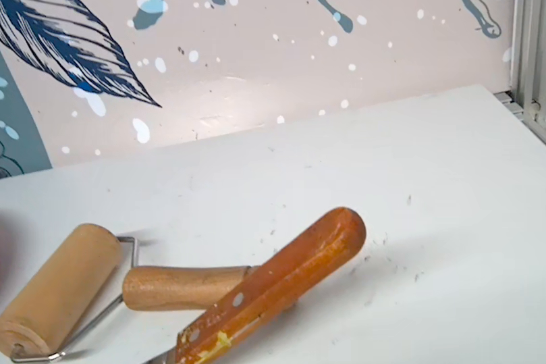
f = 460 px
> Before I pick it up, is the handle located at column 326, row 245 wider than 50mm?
No
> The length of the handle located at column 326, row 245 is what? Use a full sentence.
The estimated length of the handle located at column 326, row 245 is 116mm.
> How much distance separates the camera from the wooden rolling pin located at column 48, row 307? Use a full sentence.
Relative to the camera, the wooden rolling pin located at column 48, row 307 sits at a depth of 294mm.
